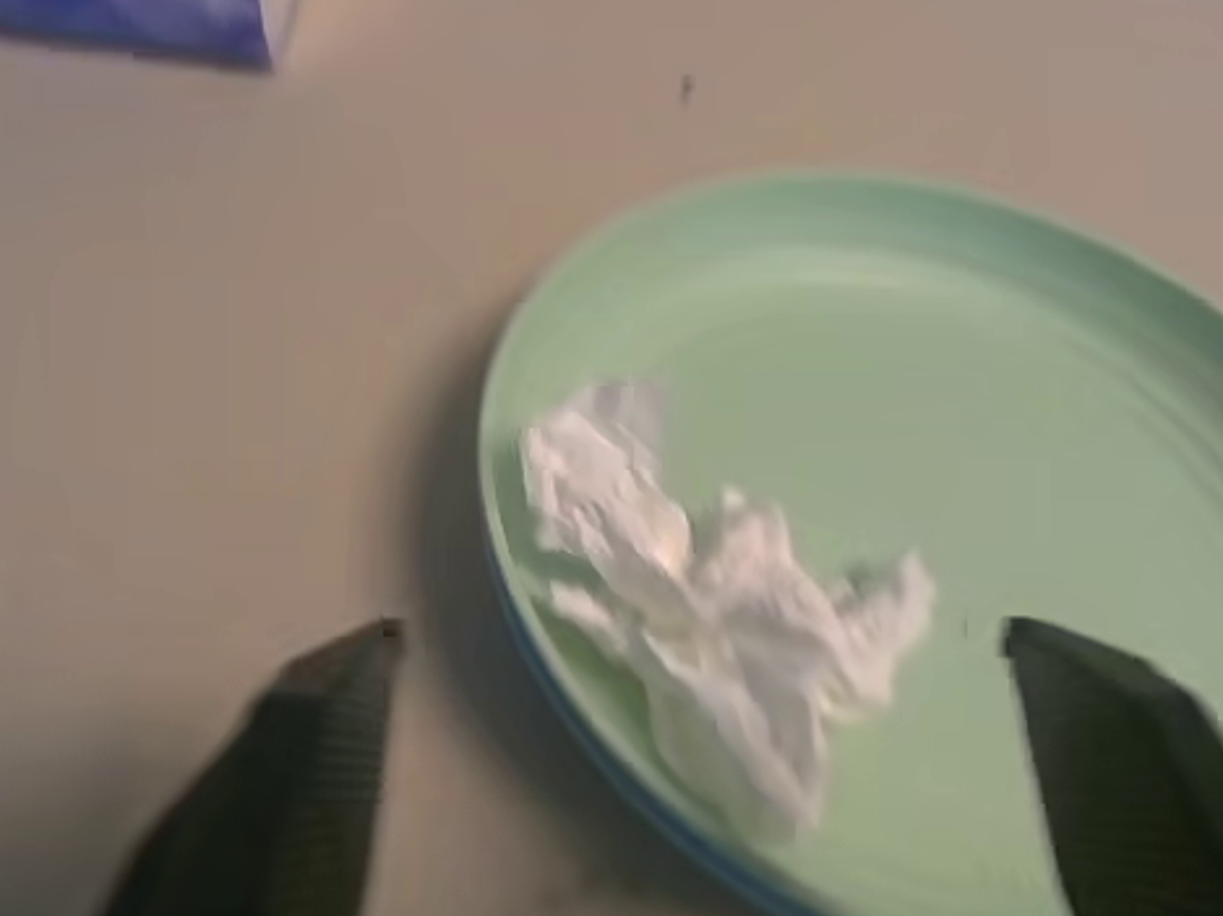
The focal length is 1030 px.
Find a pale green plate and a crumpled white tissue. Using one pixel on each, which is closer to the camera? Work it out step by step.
Pale green plate: at (1153, 518), depth ~ 23.9 cm
Crumpled white tissue: at (713, 611), depth ~ 19.0 cm
Compare the depths: 19.0 < 23.9
Closer to the camera: crumpled white tissue
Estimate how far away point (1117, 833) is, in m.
0.10
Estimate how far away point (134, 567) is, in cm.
20.8
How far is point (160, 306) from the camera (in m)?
0.25
